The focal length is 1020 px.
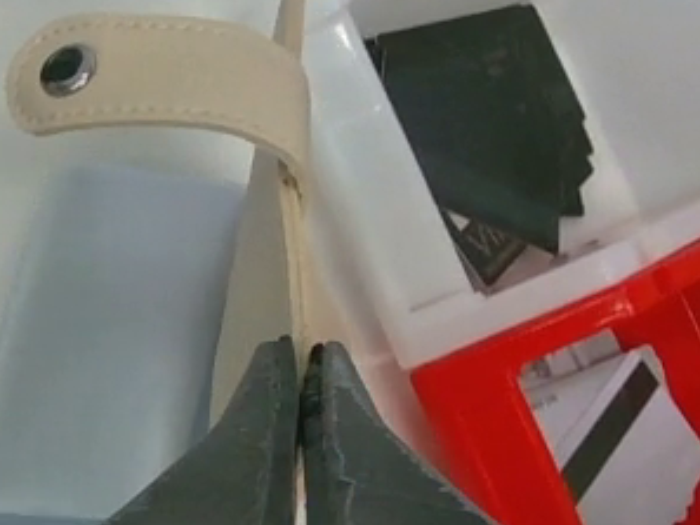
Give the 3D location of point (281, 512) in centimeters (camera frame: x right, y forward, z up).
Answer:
(-0.6, 8.8, -2.2)

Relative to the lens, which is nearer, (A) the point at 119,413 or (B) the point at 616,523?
(A) the point at 119,413

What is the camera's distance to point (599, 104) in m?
0.43

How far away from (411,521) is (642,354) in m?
0.32

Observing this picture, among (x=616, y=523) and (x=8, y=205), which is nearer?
(x=8, y=205)

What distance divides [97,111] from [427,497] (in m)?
0.09

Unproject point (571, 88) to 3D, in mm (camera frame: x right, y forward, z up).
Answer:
(90, 417, 71)

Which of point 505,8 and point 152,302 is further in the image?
point 505,8

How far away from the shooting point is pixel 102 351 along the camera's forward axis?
0.28m

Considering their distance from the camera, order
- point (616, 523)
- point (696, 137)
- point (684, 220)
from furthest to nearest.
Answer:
point (696, 137), point (616, 523), point (684, 220)

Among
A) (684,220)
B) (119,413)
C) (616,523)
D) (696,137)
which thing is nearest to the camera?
(119,413)

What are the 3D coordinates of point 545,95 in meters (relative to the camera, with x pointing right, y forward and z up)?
(0.077, 0.404, 0.066)

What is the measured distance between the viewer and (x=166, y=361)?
286 millimetres

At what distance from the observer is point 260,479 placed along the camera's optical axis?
9.3 cm

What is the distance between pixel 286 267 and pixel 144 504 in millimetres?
68

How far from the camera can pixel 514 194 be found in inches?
14.73

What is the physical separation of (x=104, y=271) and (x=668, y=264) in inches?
6.37

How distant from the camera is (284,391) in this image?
0.12 metres

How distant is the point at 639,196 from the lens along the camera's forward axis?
1.400 feet

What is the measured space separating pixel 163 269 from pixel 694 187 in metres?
0.22

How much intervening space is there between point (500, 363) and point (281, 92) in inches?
6.13

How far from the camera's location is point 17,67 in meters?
0.16

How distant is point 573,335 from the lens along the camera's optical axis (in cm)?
29.0
